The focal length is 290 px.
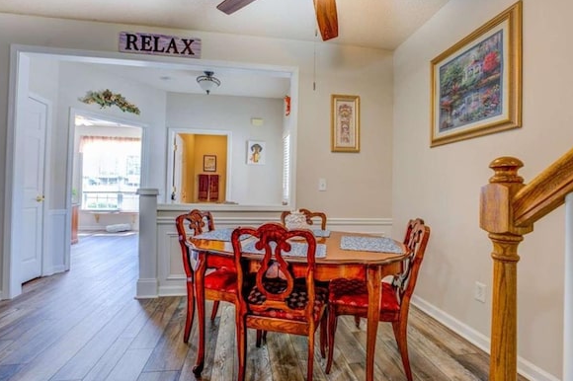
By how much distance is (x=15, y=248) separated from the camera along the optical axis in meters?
2.65

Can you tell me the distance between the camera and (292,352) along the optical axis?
1.89 metres

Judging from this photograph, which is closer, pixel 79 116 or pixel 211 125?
pixel 79 116

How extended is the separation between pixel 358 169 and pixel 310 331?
2.02 m

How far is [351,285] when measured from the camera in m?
1.78

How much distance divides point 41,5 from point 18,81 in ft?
2.34

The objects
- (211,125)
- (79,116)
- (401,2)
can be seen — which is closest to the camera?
(401,2)

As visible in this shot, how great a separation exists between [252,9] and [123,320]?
278 centimetres

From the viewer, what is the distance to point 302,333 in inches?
57.3

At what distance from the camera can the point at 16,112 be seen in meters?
2.62

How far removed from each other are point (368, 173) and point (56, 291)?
3421 mm

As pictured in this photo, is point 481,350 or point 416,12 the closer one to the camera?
point 481,350

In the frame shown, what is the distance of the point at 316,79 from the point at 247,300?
236 cm

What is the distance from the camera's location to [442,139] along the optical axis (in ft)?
7.96

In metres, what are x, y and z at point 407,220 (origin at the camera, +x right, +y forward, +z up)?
(1.20, 2.90, -0.30)

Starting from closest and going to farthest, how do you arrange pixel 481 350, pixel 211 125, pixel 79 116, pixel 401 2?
pixel 481 350
pixel 401 2
pixel 79 116
pixel 211 125

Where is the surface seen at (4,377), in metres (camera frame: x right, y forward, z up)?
(-1.55, 1.58, -1.03)

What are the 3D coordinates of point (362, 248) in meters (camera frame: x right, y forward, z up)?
(0.44, 1.69, -0.33)

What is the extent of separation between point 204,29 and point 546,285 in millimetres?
3266

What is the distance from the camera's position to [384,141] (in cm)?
315

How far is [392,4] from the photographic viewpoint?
2.40 meters

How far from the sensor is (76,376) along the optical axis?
1616 mm

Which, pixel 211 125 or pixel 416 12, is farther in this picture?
pixel 211 125
